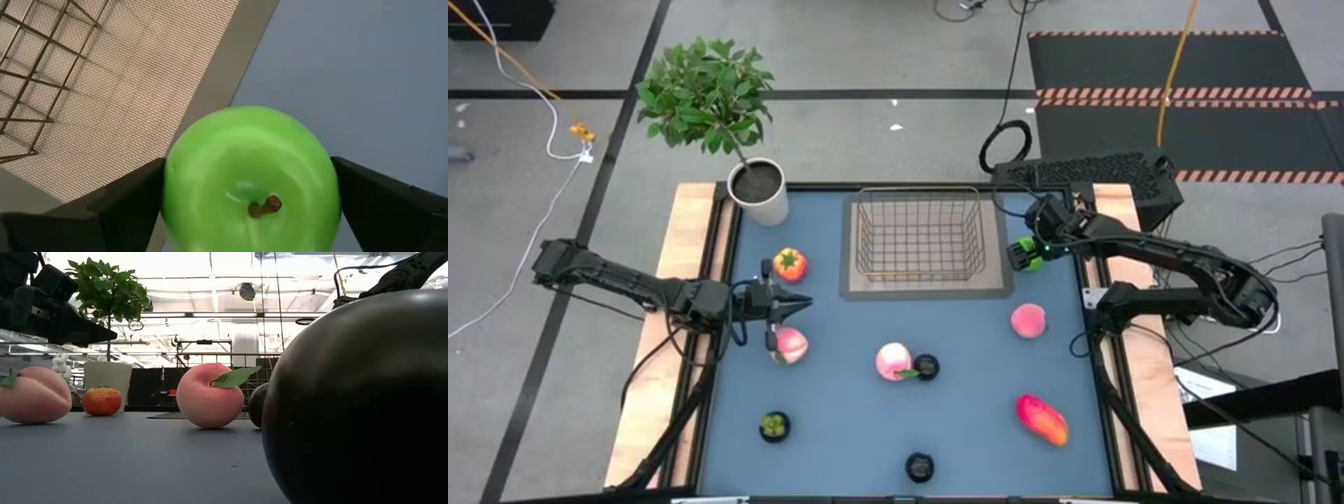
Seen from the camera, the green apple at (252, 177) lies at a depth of 7.7 cm.
